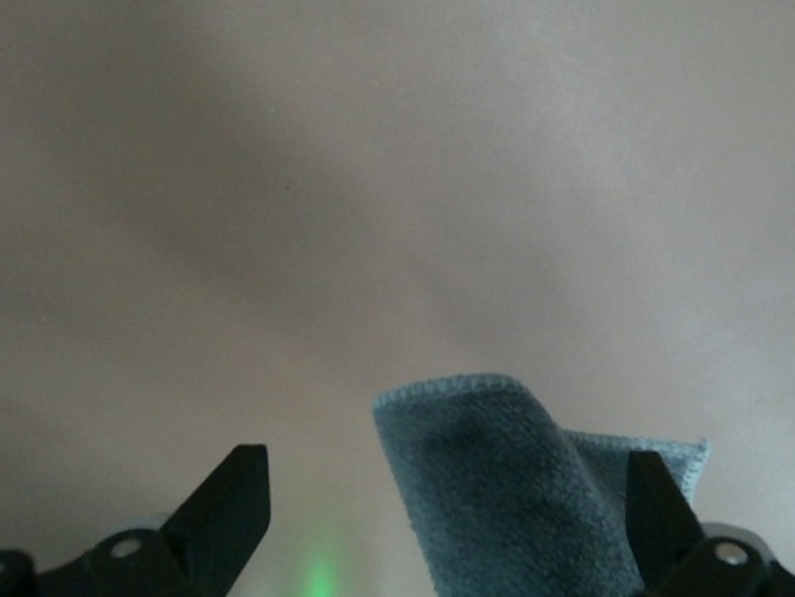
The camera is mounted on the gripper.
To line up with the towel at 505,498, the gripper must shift right.
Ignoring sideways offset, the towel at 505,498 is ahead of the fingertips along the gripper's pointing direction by 1.0 cm.
